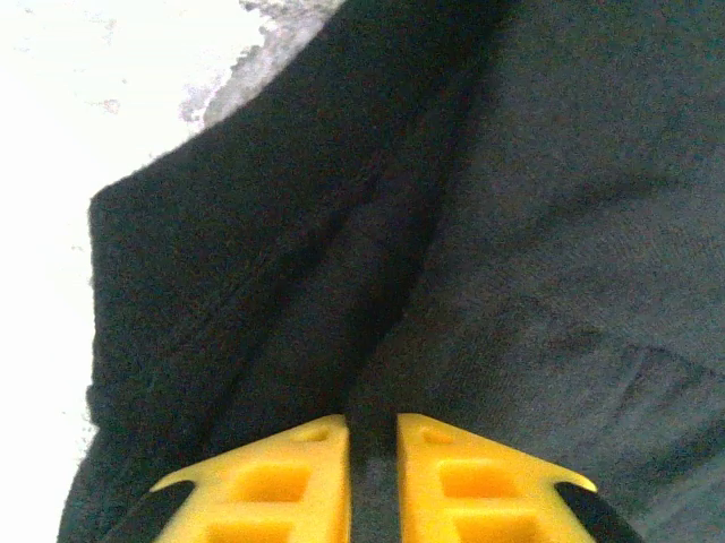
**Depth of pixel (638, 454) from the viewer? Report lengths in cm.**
10.3 cm

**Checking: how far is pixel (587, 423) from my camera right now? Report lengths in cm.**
9.6 cm

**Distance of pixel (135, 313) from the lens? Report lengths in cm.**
7.1 cm

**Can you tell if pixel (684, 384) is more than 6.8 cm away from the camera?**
yes

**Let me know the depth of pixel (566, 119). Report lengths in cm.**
7.7 cm

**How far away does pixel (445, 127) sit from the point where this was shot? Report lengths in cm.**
7.5 cm

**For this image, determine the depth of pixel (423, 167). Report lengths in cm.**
7.7 cm

